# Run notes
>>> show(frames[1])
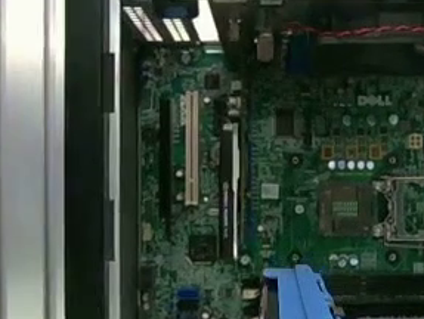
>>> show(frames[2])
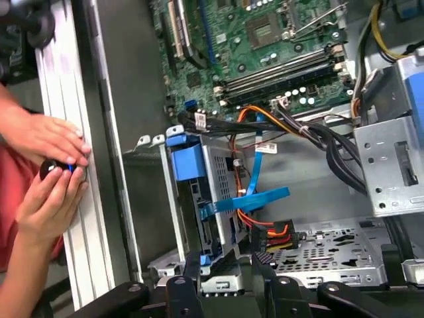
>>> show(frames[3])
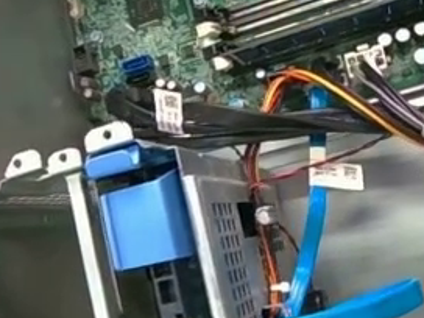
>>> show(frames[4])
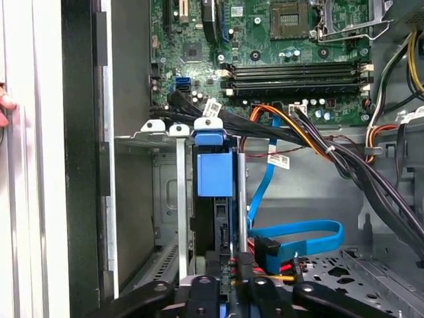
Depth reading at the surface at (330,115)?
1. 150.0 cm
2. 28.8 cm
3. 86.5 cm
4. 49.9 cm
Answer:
2
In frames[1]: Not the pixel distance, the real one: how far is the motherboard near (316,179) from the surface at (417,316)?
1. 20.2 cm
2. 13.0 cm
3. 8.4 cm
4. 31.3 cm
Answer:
2
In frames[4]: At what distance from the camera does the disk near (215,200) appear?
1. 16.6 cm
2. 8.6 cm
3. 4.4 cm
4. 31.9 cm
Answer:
1
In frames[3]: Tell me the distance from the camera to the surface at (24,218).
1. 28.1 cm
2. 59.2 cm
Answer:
1
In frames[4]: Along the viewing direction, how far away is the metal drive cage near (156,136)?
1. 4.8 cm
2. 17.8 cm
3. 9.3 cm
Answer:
2
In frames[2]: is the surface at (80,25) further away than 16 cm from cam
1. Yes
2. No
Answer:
1
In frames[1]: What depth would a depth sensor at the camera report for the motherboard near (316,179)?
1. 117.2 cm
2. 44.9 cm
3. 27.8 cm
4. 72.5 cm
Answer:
2
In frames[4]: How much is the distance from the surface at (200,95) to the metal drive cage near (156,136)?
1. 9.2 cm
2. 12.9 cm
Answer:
2
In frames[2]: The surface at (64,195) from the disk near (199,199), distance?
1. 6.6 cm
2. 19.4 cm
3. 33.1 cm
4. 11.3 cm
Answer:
3
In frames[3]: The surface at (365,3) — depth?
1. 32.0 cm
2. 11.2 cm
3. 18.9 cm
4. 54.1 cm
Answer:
1
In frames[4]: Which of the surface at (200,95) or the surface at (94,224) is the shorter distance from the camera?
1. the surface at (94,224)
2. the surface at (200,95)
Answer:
1
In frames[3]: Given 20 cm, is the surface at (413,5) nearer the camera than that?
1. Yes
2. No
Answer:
2
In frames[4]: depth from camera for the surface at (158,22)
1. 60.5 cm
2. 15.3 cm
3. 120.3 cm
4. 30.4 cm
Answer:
4
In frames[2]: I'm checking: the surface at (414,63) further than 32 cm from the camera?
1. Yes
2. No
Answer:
2
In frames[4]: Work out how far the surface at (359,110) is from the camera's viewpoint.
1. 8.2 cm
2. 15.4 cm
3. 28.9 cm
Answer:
3
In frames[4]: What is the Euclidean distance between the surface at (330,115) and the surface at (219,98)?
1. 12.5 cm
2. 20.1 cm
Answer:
1
